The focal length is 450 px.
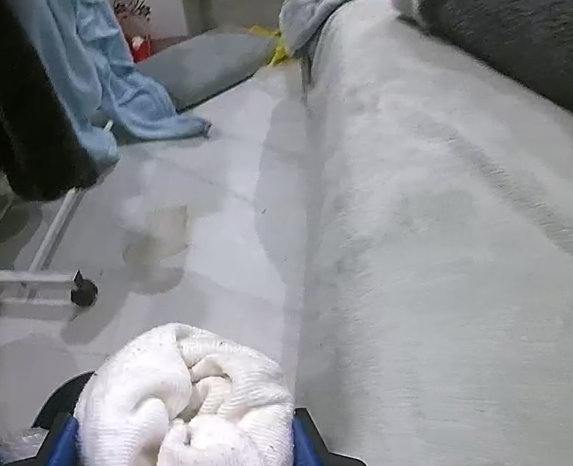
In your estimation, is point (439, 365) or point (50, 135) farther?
point (50, 135)

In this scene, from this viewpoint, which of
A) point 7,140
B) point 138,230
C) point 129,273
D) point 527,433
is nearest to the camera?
point 527,433

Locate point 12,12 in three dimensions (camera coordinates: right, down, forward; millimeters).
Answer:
(-271, -251, 376)

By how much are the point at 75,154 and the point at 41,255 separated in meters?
0.373

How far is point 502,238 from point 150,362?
0.193 metres

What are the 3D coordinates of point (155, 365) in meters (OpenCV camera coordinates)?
(-0.033, 0.034, 0.108)

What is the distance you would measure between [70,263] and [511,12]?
2.775 ft

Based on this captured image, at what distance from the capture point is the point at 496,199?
9.66 inches

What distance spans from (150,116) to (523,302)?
112.8cm

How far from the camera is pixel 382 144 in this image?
0.316 meters

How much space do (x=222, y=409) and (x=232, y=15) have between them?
1858 mm

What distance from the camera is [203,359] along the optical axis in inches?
4.55

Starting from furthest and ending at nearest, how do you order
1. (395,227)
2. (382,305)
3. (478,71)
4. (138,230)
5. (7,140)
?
(138,230), (7,140), (478,71), (395,227), (382,305)

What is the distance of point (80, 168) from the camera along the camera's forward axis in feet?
1.653

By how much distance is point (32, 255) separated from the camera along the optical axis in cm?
83.4

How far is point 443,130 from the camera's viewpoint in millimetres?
301

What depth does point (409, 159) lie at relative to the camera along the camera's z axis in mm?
289

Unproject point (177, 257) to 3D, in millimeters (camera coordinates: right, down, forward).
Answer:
(-203, 45, 828)

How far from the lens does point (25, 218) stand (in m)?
0.926

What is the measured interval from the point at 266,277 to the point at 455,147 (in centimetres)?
54.5

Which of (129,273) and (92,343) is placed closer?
(92,343)

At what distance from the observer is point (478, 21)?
363 millimetres
